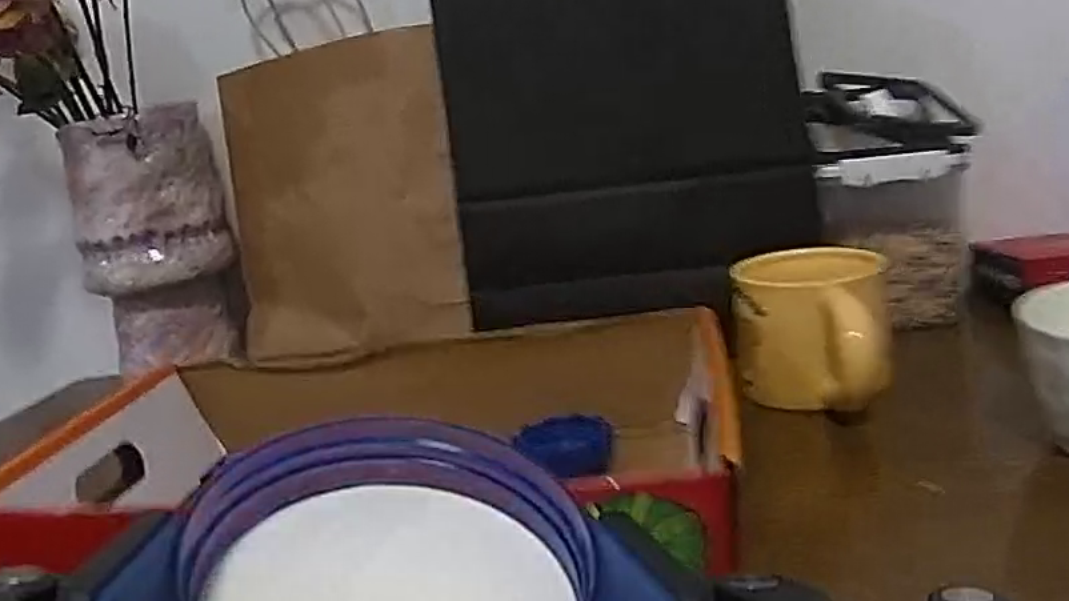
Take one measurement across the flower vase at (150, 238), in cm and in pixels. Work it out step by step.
True span ≈ 12.8 cm
Opposite edges: (79, 252), (229, 224)
Span in pixels = √((229 - 79)² + (252 - 224)²) = 153 px
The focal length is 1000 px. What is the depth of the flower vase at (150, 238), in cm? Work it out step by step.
Distance from the camera = focal length × true span / span in pixels = 1000 × 12.8 / 153 = 83.7 cm
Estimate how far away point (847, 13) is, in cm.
69.1
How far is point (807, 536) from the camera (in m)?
0.394
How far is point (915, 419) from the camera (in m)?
0.487
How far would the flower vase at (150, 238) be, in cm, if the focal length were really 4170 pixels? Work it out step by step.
Distance from the camera = focal length × true span / span in pixels = 4170 × 12.8 / 153 = 348.9 cm
